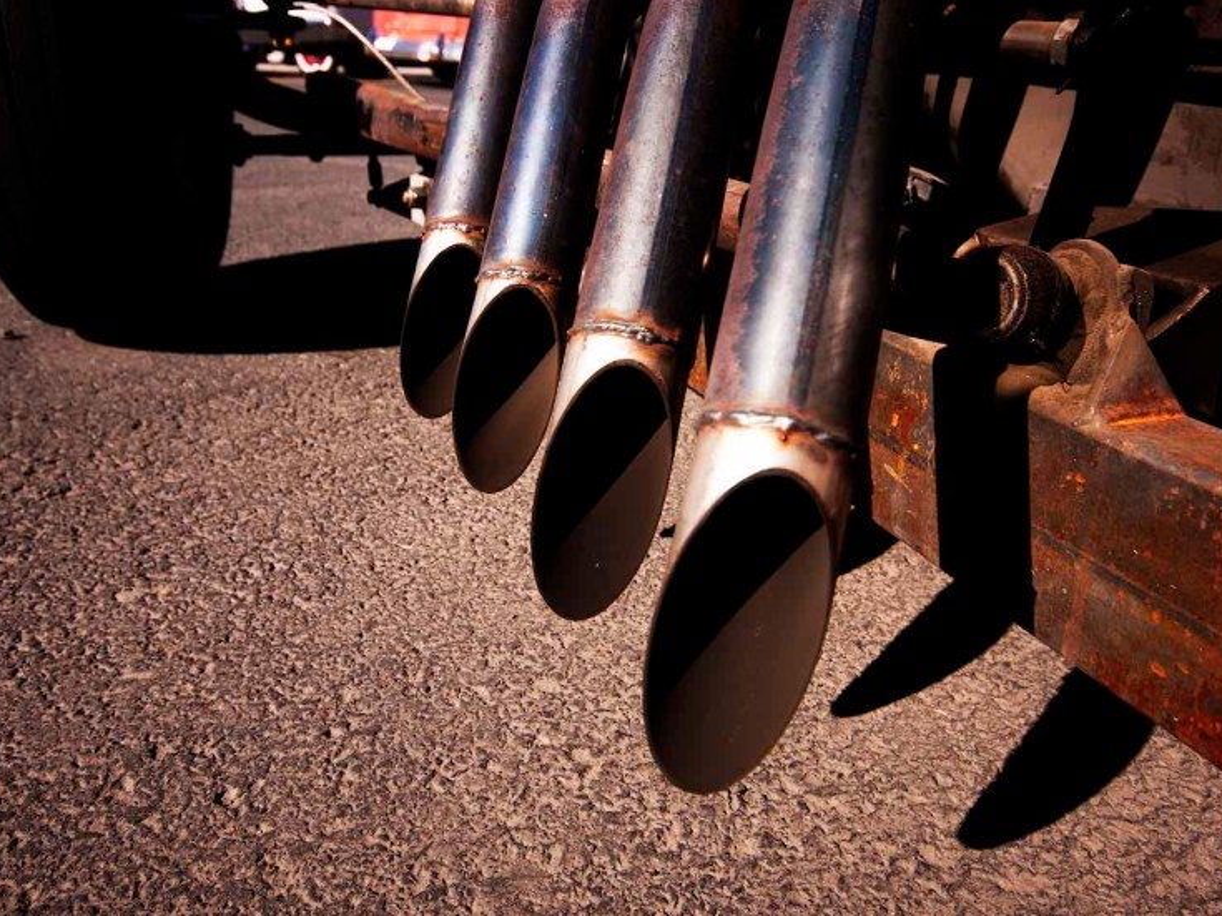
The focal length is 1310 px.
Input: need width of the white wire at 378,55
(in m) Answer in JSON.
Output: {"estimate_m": 0.004}
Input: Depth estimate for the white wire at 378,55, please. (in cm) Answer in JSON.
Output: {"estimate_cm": 112.7}
